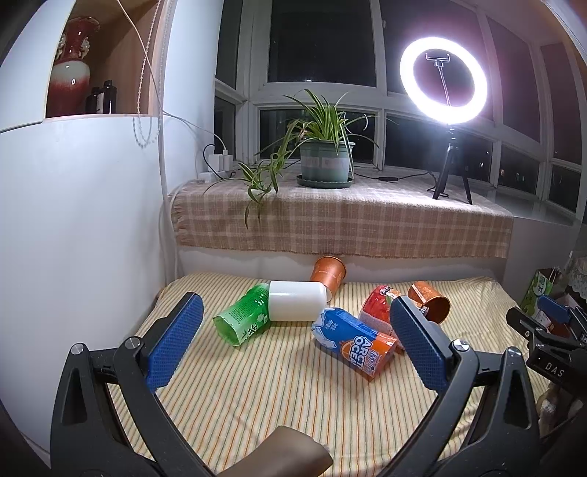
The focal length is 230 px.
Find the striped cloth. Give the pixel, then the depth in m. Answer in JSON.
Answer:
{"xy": [286, 396], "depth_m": 0.240}

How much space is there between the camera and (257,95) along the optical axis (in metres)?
1.015

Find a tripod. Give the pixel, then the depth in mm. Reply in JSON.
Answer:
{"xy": [444, 79], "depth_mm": 398}

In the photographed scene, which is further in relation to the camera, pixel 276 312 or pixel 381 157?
pixel 381 157

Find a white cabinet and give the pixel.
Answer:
(73,220)

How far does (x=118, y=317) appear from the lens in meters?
0.322

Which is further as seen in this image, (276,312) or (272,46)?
(272,46)

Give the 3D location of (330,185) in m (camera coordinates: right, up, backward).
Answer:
(0.086, 0.109, -0.518)

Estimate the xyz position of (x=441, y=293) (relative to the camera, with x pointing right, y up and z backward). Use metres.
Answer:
(0.347, -0.145, -0.432)

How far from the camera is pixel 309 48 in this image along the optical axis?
0.924 m

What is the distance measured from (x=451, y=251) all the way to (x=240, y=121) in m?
1.079

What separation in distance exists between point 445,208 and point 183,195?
611mm

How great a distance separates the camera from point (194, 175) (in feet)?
2.000

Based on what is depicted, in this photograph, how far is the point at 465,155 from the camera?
104.3cm

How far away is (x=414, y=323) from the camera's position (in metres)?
0.079

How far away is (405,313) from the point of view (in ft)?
0.288

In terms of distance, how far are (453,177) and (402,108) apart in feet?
1.724

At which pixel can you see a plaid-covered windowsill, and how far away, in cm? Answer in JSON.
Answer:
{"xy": [341, 220], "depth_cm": 46.6}

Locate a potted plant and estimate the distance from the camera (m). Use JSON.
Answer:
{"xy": [325, 161], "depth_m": 0.518}

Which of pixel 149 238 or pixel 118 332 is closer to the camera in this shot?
pixel 118 332

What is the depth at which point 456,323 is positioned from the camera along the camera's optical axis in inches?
13.19

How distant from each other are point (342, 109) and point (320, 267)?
937 mm
